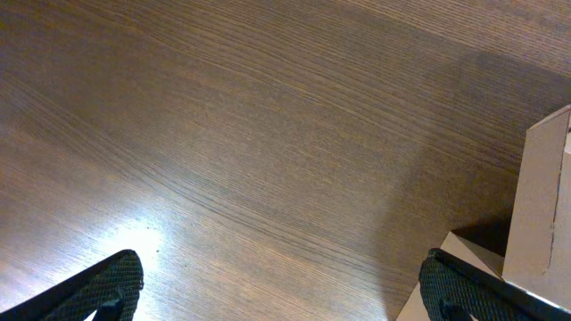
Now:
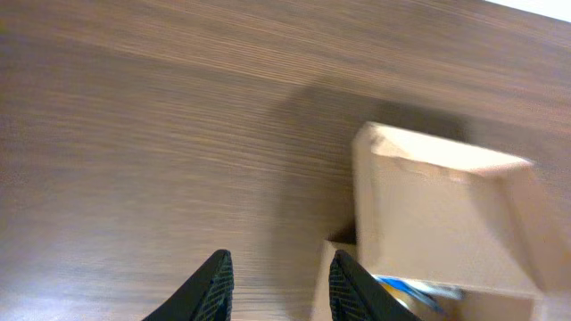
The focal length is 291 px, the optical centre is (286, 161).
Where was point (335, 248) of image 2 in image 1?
[458, 242]
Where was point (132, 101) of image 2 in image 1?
[287, 35]
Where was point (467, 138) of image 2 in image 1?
out of view
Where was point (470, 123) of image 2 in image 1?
out of view
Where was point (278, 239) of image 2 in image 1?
[394, 212]
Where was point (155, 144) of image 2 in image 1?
[298, 82]
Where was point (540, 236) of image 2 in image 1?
out of view
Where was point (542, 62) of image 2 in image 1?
out of view
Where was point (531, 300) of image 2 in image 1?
out of view
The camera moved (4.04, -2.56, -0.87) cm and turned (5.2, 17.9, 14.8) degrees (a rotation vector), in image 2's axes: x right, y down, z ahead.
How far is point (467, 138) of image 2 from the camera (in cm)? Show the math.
Same point in image 1: out of view, so can't triangulate
Depth by eye ≈ 37.8 cm
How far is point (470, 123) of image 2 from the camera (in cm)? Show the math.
Same point in image 1: out of view, so can't triangulate
Depth by eye ≈ 37.7 cm
